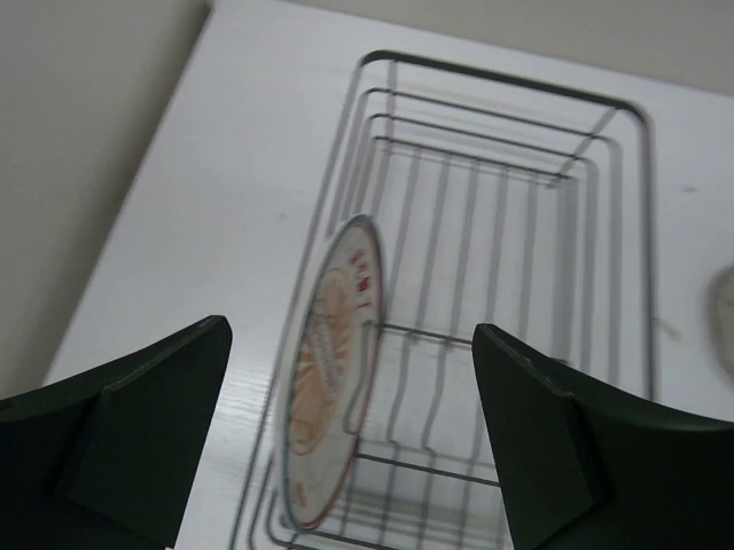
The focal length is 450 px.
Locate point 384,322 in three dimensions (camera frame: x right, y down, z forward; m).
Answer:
(0.016, 0.040, 0.415)

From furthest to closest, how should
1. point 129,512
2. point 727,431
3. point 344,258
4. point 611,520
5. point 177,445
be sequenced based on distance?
point 344,258, point 177,445, point 129,512, point 611,520, point 727,431

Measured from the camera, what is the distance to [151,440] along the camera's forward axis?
9.9 cm

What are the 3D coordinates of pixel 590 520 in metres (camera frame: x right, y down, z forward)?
(0.036, 0.039, 0.072)

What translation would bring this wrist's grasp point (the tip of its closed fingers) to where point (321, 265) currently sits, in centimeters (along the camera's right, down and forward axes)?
(-1.6, -2.3, 7.2)

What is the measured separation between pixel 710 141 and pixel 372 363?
47.0 centimetres

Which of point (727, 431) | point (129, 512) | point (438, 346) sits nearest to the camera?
point (727, 431)

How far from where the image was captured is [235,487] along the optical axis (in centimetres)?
36.2

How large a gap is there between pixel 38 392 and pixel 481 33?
58.0cm

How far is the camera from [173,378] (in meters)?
0.110

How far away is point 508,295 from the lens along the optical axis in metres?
0.433

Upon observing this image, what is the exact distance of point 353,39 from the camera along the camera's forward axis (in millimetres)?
530

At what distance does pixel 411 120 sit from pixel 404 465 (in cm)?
33.8

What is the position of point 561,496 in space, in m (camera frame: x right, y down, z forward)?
(0.035, 0.040, 0.081)

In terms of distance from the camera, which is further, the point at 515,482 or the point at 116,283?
the point at 116,283

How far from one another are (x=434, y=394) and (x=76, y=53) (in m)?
0.415

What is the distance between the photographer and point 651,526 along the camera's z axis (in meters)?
0.060

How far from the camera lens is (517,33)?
1.708ft

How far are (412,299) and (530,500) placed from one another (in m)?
0.330

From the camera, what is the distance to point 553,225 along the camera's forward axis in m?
0.462

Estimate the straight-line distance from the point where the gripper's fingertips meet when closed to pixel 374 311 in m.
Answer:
0.229

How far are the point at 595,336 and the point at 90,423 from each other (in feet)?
1.435

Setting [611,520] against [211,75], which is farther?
[211,75]

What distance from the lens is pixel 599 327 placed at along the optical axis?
42.8cm

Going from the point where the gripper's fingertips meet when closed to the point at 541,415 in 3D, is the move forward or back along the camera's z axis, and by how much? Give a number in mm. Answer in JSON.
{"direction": "back", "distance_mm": 59}

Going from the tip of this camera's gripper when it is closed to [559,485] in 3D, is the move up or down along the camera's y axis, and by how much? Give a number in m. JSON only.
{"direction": "down", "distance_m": 0.021}

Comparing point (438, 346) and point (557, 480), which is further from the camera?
point (438, 346)
